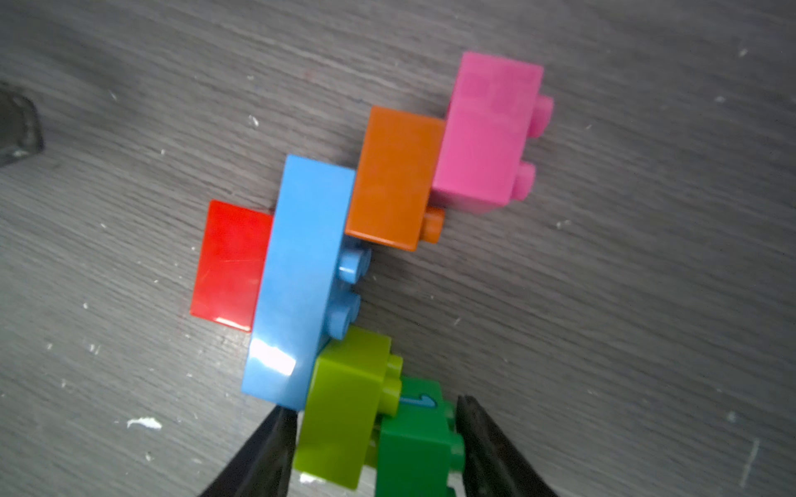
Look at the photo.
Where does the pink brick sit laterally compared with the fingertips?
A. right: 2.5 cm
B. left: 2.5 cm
A. right: 2.5 cm

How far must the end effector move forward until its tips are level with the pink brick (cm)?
0.8 cm

